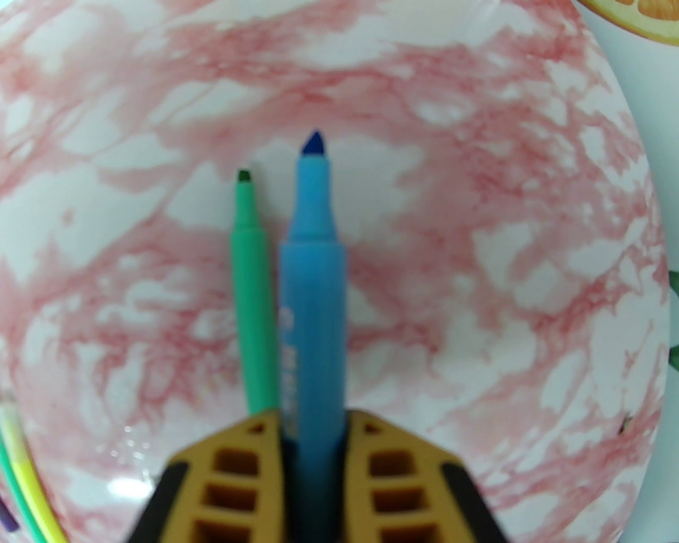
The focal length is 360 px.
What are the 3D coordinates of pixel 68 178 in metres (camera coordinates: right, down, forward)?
(-0.127, -0.039, 0.142)

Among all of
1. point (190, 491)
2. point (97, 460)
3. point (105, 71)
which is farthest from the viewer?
point (105, 71)

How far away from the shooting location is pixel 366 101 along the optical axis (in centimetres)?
15.2

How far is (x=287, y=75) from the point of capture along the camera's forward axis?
15.2 cm

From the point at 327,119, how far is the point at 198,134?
2.29 inches

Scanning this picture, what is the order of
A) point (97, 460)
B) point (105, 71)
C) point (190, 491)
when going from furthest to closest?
point (105, 71) > point (97, 460) > point (190, 491)

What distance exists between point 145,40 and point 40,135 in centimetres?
8.2

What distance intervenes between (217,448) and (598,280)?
0.662 feet

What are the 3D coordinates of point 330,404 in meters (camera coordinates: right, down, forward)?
(0.003, 0.031, 0.071)

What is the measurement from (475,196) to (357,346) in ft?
0.28

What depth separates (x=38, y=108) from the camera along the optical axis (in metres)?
0.14

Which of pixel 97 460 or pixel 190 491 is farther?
pixel 97 460

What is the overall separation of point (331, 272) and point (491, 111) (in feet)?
0.47

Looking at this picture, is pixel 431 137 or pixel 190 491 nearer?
pixel 190 491

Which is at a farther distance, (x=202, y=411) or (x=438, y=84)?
(x=438, y=84)

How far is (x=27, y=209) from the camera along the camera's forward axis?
0.14 meters

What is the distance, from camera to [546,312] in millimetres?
147

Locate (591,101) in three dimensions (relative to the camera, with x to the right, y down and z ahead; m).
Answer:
(0.189, -0.107, 0.165)

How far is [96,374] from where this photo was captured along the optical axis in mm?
133

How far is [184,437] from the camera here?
5.22 inches

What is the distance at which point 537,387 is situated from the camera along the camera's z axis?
0.14 metres

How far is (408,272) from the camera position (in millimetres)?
145

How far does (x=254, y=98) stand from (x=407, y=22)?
0.10 metres
